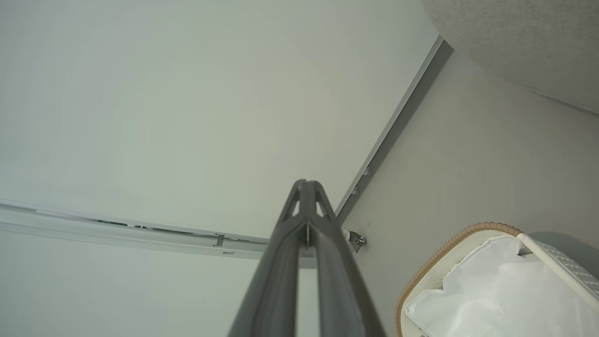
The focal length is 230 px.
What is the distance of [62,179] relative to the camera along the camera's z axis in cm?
62.4

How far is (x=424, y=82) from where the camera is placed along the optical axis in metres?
0.645

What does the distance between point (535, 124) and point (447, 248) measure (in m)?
0.262

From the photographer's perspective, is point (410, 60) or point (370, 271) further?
point (370, 271)

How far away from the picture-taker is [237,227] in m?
0.845

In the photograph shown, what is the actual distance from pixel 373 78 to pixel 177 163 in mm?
590

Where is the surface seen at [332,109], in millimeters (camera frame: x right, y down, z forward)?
(91, -157, 622)

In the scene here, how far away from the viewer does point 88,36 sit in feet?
1.477

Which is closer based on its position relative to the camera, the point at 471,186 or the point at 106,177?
the point at 471,186

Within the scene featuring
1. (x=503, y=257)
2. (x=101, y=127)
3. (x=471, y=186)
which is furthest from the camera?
(x=101, y=127)

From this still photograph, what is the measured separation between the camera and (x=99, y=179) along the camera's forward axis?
2.107 feet

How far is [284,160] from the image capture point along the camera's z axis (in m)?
0.701

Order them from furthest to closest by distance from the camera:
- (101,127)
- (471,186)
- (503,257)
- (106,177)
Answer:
(106,177) > (101,127) > (471,186) > (503,257)

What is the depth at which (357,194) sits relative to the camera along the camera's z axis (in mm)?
856

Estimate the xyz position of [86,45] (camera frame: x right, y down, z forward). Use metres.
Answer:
(-0.448, -0.256, 0.458)

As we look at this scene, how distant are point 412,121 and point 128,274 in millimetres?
901

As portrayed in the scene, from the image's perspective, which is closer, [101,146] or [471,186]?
[471,186]

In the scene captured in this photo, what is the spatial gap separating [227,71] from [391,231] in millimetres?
614

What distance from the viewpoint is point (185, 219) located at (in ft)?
2.596

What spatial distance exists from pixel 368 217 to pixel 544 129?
506mm

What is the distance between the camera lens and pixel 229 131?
632mm

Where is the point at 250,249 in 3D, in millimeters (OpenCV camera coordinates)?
(-175, 296, 814)

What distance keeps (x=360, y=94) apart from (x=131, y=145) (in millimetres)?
626
